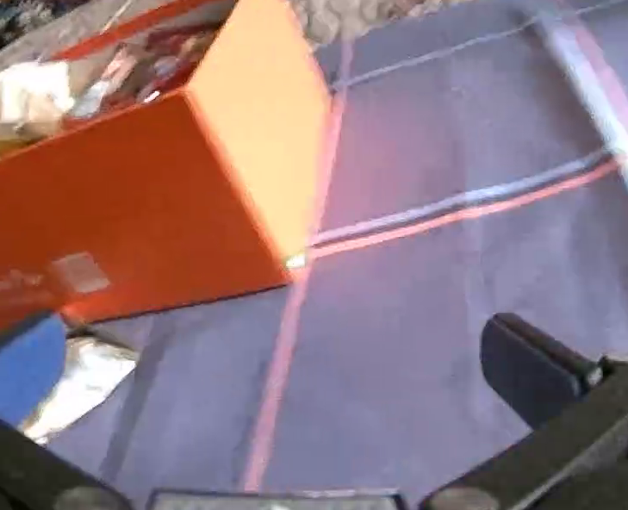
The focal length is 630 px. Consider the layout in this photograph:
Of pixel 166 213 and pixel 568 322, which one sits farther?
pixel 166 213

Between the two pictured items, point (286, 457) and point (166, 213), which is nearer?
point (286, 457)

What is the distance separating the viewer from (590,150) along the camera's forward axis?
269 millimetres

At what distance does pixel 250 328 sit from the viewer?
0.275 metres

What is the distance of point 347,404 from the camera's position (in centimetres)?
22.5

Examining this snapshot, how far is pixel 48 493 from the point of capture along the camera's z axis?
0.198 feet

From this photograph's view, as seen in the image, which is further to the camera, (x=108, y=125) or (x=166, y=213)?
(x=166, y=213)

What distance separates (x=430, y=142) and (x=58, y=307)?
0.695 ft

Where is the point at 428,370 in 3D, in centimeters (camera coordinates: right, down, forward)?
(4.0, 4.1, 22.2)

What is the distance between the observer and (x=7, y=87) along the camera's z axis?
1.103 ft

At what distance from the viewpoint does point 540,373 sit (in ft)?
0.351

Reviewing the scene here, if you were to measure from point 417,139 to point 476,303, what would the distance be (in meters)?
0.128

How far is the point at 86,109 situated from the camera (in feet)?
1.053

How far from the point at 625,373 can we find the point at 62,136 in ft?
0.743

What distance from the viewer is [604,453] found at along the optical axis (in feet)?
0.237

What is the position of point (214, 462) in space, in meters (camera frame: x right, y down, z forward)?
(-0.035, 0.077, 0.227)

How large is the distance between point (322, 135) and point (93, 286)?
0.517 feet
